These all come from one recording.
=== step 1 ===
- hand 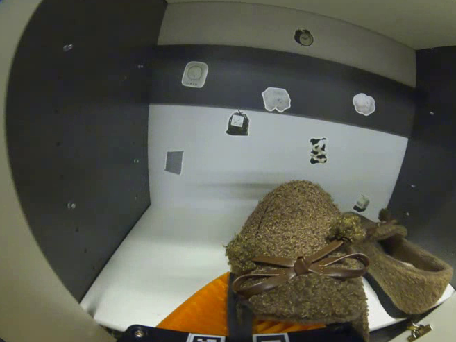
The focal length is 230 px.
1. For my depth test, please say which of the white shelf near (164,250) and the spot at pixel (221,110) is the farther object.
the spot at pixel (221,110)
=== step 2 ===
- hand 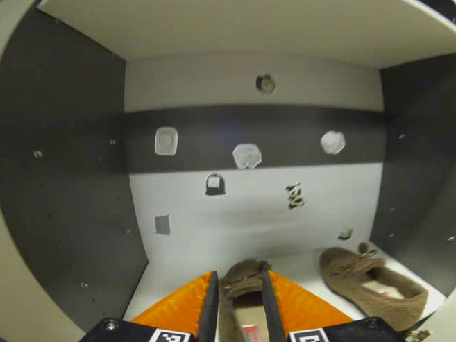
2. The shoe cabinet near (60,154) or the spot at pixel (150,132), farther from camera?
the spot at pixel (150,132)
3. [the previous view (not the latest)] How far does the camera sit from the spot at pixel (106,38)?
162 millimetres
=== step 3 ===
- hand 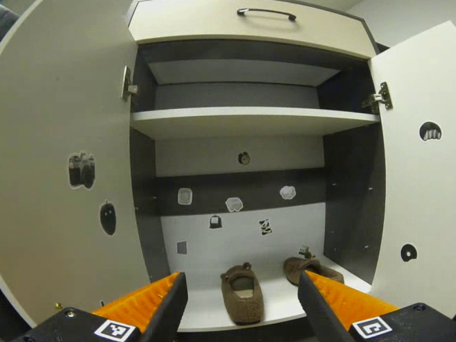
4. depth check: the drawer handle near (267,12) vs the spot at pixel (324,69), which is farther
the spot at pixel (324,69)
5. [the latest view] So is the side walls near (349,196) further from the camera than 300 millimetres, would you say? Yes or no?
yes
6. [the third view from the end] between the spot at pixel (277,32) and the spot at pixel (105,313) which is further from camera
the spot at pixel (277,32)
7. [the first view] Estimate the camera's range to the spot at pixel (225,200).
381 millimetres
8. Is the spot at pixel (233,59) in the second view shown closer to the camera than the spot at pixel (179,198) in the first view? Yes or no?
yes
